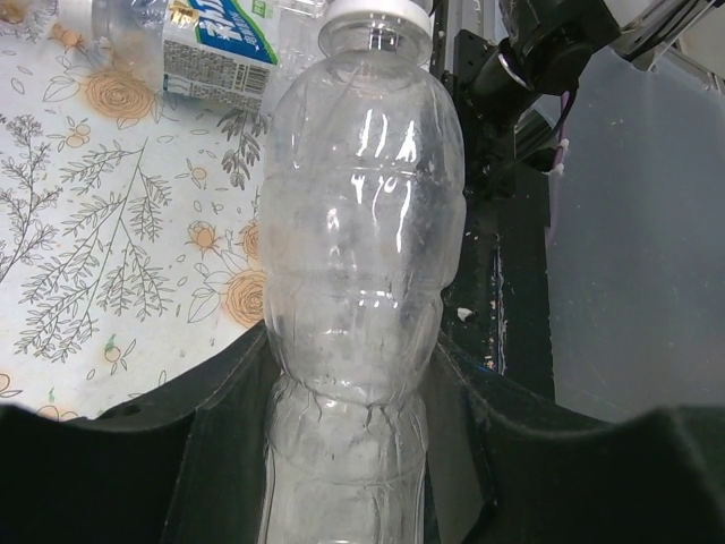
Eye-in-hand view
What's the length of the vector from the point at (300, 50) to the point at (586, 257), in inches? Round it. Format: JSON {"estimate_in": 13}
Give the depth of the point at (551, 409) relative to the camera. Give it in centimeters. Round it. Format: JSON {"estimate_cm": 8}
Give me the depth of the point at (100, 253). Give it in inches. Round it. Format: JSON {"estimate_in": 10}
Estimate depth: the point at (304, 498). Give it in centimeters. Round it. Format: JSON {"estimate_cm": 10}
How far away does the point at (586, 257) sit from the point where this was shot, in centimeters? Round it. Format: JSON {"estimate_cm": 44}
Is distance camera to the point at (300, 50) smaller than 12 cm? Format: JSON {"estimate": false}
